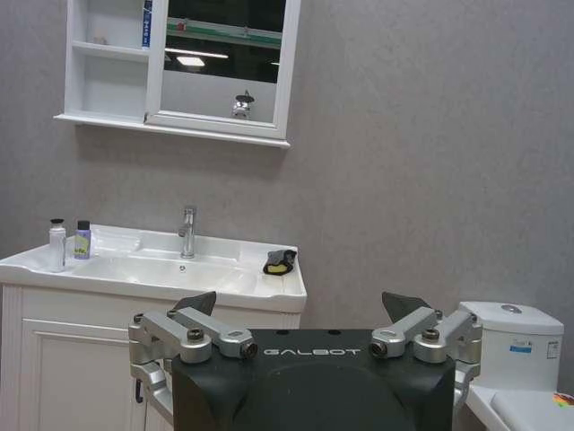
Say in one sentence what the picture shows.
A robot's two grippers are held in front of a bathroom area with a white sink, a mirrored wall cabinet and a toilet.

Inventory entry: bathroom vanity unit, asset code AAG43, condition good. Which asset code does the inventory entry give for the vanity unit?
AAG43

Could you figure out which of the spot at <273, 294> and the spot at <560, 402> is farther away? Return JSON.
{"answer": "spot at <560, 402>"}

Is the point @ <57, 245> at a shallower depth than the spot at <258, 112>? Return JSON.
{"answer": true}

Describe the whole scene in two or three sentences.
A white vanity with a sink stands against a plain grey wall, with a mirrored cabinet mounted above it and a white toilet off to the right. Two bottles and a small dark and yellow item rest on the sink top. Black and silver robot parts fill the bottom of the view.

Q: distance between the spot at <258, 112> and the point @ <57, 245>? In centimeters, please. Return JSON.
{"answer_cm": 74.7}

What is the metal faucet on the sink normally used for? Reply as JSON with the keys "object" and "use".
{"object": "faucet", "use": "supplying water for washing"}

So how far away from us is the spot at <233, 16> in this picture? In centimeters, please. Return JSON.
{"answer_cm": 116.8}

